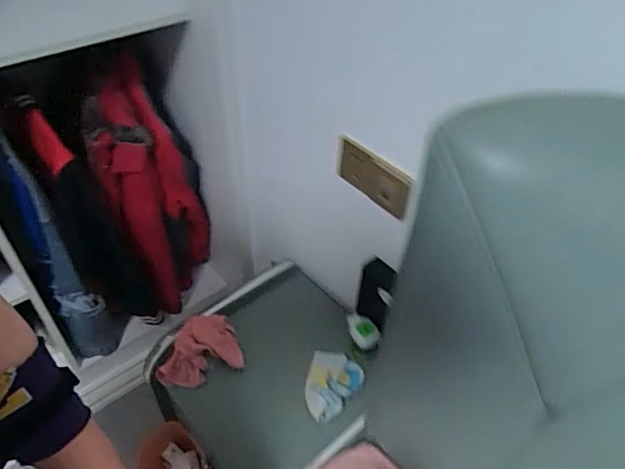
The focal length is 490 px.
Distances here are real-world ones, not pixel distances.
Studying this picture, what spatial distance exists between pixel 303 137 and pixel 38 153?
0.60m

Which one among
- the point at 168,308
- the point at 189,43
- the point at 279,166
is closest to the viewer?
the point at 189,43

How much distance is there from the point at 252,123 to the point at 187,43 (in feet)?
0.72

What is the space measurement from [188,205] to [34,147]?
412 mm

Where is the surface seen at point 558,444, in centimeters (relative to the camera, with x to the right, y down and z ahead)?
(25.0, 21.3, 49.3)

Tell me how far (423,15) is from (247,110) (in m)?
0.61

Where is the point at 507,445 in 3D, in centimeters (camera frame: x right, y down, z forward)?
(22.3, 24.1, 55.5)

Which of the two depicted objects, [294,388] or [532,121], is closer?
[532,121]

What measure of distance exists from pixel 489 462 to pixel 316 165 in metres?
0.75

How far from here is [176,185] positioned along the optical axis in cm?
128.0

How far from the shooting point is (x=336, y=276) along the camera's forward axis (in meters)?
1.43

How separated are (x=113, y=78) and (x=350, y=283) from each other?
81.8cm

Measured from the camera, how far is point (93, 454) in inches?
17.54

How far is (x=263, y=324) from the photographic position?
1108 mm

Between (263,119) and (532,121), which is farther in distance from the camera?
(263,119)

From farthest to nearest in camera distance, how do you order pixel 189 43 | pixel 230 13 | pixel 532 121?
pixel 189 43 → pixel 230 13 → pixel 532 121

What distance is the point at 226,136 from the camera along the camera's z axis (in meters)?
1.22

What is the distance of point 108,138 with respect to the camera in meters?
1.13

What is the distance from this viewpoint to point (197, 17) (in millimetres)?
951

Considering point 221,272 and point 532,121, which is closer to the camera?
point 532,121

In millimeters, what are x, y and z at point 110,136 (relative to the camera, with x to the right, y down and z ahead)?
(-470, -229, 1131)

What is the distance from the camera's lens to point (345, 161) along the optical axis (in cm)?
88.1

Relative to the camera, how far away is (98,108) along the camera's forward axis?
3.694 feet
